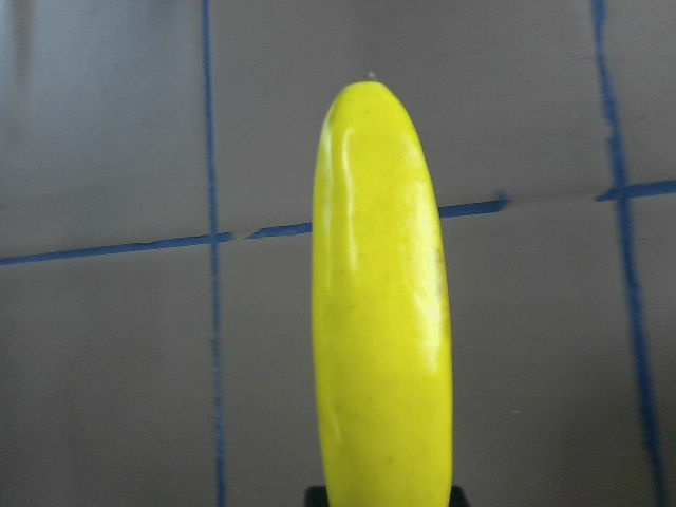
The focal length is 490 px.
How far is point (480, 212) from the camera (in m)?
0.43
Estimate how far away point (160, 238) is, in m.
0.57
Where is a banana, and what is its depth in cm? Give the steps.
Position in the image: (381, 314)
Opposite edges: (312, 296), (446, 292)
Size in the image = sqrt((446 - 312)**2 + (296 - 292)**2) = 134 px
Real size ~ 3.4 cm
Depth = focal length * real size / size in the image = 490 * 3.4 / 134 = 12.4 cm
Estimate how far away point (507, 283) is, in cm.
41.4
